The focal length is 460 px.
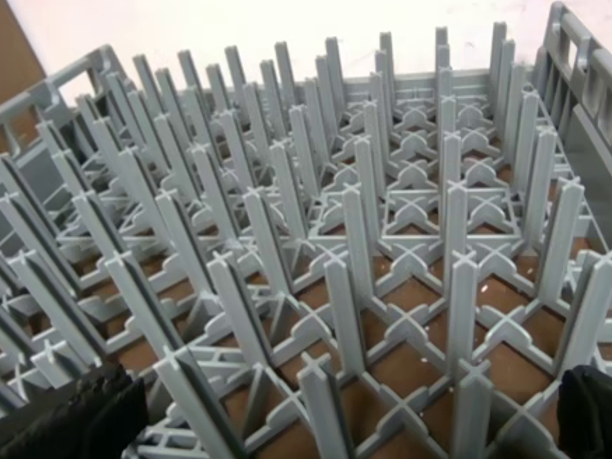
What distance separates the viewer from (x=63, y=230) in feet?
1.287

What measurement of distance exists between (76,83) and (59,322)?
0.421 meters

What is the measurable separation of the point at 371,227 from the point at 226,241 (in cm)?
10.8

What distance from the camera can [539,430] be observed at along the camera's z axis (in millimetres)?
184

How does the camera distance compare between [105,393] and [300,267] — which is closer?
[105,393]

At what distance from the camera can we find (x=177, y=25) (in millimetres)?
577

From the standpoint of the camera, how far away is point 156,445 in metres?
0.226

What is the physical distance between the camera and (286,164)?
289 millimetres

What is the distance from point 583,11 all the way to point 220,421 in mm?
544

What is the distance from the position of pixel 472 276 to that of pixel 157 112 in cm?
44.2

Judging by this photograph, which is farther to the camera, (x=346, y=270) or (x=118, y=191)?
(x=118, y=191)

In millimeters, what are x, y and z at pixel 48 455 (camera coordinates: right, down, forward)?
(-40, 35, 73)

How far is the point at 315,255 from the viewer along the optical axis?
31.1 centimetres

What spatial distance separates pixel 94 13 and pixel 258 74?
0.707ft

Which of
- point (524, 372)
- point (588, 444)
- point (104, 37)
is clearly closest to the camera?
point (588, 444)

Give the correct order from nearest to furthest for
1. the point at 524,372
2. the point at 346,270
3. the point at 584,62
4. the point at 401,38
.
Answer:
the point at 346,270 < the point at 524,372 < the point at 584,62 < the point at 401,38

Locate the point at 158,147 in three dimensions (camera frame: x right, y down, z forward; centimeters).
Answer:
(-13.9, -7.8, 44.4)

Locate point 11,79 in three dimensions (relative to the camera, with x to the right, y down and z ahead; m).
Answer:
(-0.373, -0.192, 0.606)

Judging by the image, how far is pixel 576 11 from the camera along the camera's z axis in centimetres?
47.5

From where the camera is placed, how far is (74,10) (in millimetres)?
592

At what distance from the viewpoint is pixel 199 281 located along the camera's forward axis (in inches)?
11.67

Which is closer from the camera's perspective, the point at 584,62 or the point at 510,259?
the point at 510,259

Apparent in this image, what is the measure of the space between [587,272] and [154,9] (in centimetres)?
57.2
